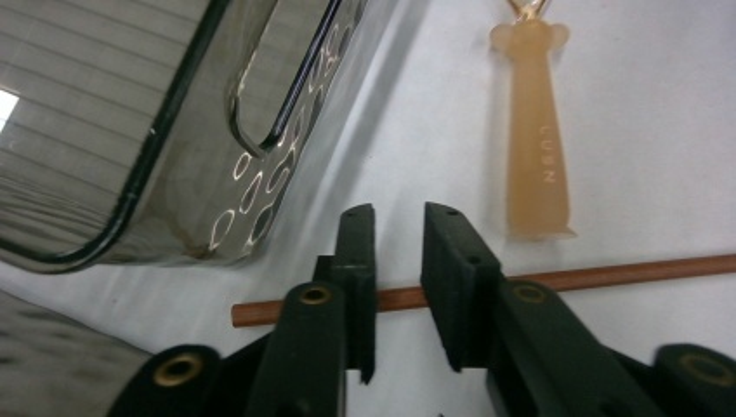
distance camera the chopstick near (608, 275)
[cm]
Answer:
12.8 centimetres
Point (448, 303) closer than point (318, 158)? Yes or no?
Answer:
yes
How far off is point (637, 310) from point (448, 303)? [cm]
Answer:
8.8 centimetres
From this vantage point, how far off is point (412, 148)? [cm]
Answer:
13.8 centimetres
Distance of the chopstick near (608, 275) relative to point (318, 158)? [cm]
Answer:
10.9 centimetres
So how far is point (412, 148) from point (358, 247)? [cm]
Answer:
6.6 centimetres
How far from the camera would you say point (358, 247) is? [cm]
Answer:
8.3 centimetres
